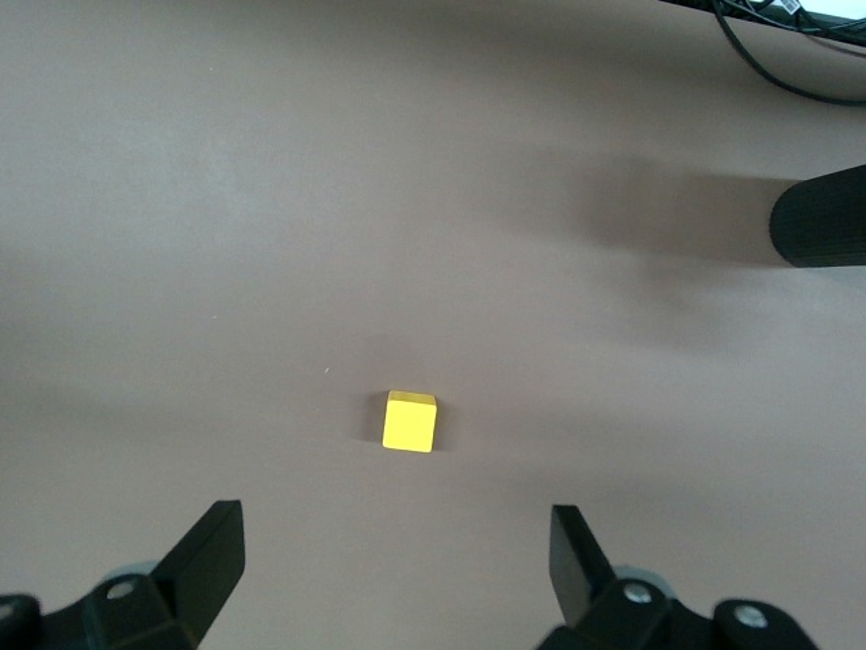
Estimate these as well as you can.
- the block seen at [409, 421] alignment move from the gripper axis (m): left by 0.013, then down by 0.077
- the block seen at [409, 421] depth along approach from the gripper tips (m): 0.356
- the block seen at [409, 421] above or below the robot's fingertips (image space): above
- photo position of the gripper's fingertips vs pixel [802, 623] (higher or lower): higher
